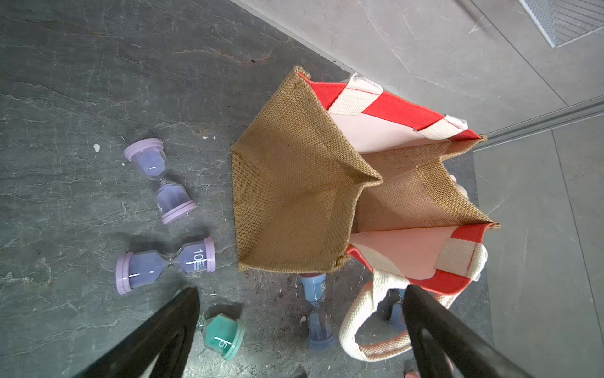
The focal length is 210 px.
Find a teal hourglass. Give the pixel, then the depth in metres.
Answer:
(222,335), 0.267 metres

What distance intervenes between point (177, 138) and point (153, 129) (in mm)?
31

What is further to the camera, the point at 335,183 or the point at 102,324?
the point at 102,324

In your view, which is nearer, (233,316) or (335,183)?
(335,183)

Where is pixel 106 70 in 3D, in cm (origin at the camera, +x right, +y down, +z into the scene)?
(-27.1, -14.3, 29.3)

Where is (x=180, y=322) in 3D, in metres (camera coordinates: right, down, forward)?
(-0.047, 0.052, 0.083)

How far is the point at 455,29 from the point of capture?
43.2 centimetres

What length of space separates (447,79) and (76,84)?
734 millimetres

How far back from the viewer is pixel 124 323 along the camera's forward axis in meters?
0.253

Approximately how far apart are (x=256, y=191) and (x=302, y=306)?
0.206 m

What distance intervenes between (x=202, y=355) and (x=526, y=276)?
84.5cm

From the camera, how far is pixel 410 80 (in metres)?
0.559

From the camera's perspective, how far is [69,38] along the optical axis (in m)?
0.281

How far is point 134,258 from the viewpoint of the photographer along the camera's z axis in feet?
0.802

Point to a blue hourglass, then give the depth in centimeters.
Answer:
(320, 330), 33.0 centimeters

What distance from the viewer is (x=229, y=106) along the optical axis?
0.364 metres

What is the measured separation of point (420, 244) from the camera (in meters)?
0.258

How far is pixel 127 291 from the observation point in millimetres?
238

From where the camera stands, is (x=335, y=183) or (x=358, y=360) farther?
(x=358, y=360)
